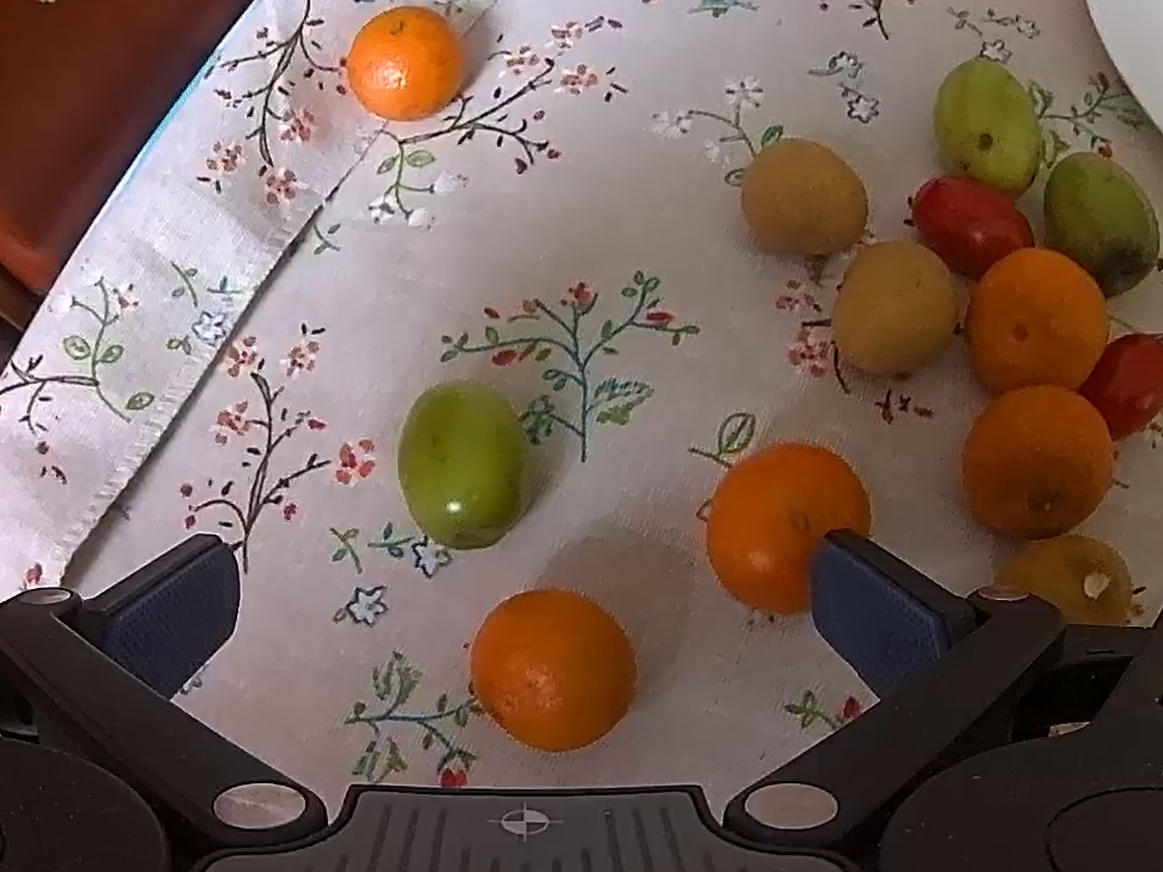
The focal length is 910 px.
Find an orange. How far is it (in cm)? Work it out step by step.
Pixel: (779, 500)
Opposite edges: (727, 588), (836, 455)
Apparent size = √((836 - 727)² + (588 - 455)²) = 172 px
Actual size ≈ 3.3 cm
Distance = focal length · actual size / apparent size = 910 · 3.3 / 172 = 17.5 cm
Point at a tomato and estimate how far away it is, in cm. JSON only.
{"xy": [1130, 385], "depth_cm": 16.7}
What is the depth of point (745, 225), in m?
0.219
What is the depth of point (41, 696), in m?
0.073
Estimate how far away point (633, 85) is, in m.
0.248
